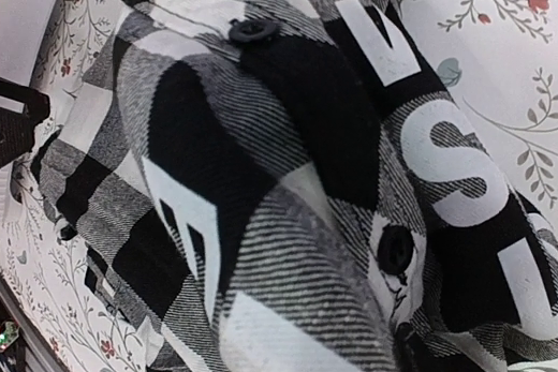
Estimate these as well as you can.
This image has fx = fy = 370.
Operator: Judging by the photo, is the black button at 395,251 more to the left or more to the right than the cloth at 302,224?
Robot: right
Operator: Should the gripper move up or down in the image if it needs to get closer to the cloth at 302,224?
Robot: up
